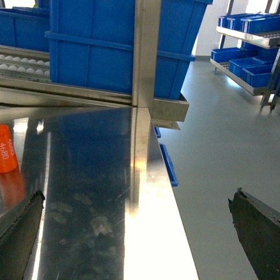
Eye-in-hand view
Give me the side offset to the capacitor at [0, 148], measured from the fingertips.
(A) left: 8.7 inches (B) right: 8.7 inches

(A)

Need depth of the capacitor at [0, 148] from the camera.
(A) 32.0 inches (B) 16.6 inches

(B)

